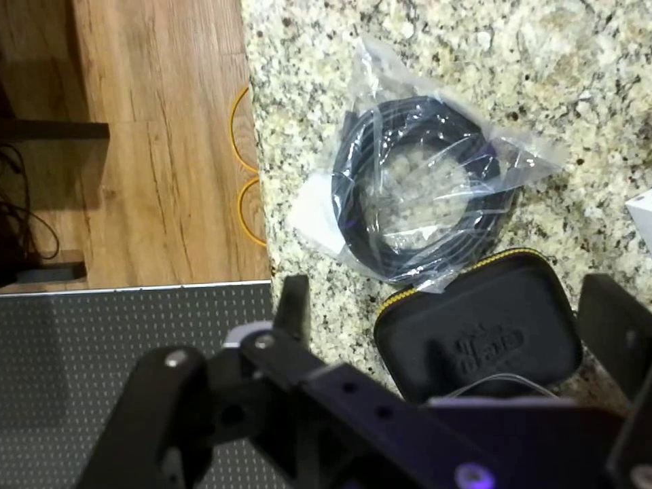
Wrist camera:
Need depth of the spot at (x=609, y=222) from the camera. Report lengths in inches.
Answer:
14.4in
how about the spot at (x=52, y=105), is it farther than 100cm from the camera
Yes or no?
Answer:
Yes
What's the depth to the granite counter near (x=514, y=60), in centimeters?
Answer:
35.6cm
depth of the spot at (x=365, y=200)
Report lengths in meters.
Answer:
0.383m
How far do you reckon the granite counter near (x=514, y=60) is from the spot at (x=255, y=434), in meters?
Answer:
0.336m
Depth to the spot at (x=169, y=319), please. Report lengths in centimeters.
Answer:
139.2cm
